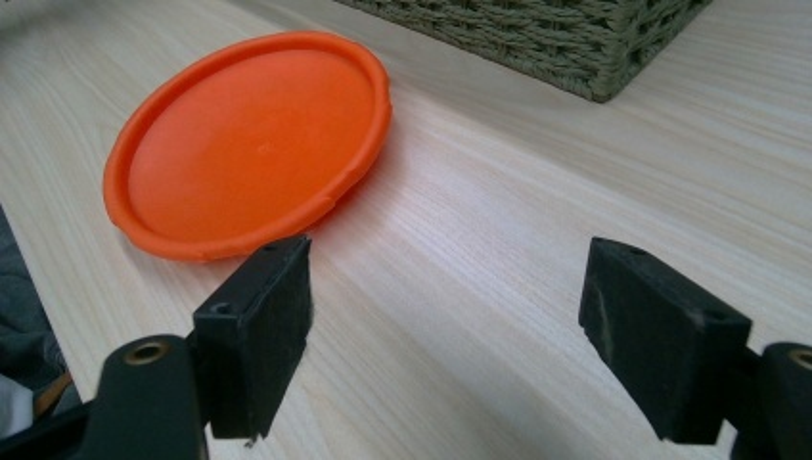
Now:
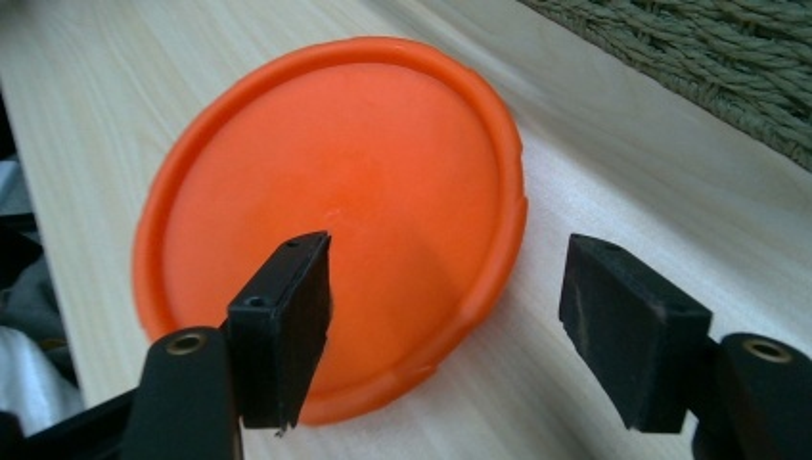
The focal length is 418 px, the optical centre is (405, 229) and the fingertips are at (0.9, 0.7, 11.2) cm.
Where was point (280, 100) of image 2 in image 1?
[216, 81]
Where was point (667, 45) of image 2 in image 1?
[475, 27]
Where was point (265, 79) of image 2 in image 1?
[204, 66]
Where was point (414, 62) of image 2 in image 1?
[319, 45]
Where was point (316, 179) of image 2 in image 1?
[250, 127]
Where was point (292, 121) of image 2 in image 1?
[226, 94]
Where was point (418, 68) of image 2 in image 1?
[322, 49]
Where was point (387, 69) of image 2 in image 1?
[300, 53]
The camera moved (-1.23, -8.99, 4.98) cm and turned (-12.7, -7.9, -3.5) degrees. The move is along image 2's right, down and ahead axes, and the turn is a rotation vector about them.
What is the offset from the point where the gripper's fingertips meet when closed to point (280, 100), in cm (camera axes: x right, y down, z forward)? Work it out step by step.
In image 1: (216, 81)
Lens distortion: small
Without the rotation = (216, 81) rotated by (12.7, 7.9, 3.5) degrees = (278, -33)
Parallax in y = -33 - 100 = -133 px
Pixels from centre = -33 - 229 = -262 px
Depth = (focal length * move down - pixels from centre * move ahead) / parallax = (418 * (-8.99) - (-262) * 4.98) / (-133) = (-3757.82 - (-1304.76)) / (-133) = -2453.06 / (-133) = 18.4 cm
Right of the camera = (x - centre x) * depth / focal length = (280 - 405) * 18.4 / 418 = -5.5 cm
Down from the camera = (y - centre y) * depth / focal length = (100 - 229) * 18.4 / 418 = -5.7 cm
Offset = (right, down, depth) - fingertips = (-5.5, -5.7, 18.4) - (0.9, 0.7, 11.2) = (-6.4, -6.4, 7.2) cm
Between the fingers? no
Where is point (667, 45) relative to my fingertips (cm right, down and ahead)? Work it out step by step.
In image 1: (475, 27)
Lens distortion: small
Without the rotation = (475, 27) rotated by (12.7, 7.9, 3.5) degrees = (570, -107)
Parallax in y = -107 - 45 = -152 px
Pixels from centre = -107 - 229 = -336 px
Depth = (focal length * move down - pixels from centre * move ahead) / parallax = (418 * (-8.99) - (-336) * 4.98) / (-152) = (-3757.82 - (-1673.28)) / (-152) = -2084.54 / (-152) = 13.7 cm
Right of the camera ≈ 8.7 cm
Down from the camera ≈ -6.2 cm
Offset = (right, down, depth) - fingertips = (8.7, -6.2, 13.7) - (0.9, 0.7, 11.2) = (7.8, -6.9, 2.5) cm
Between the fingers? no
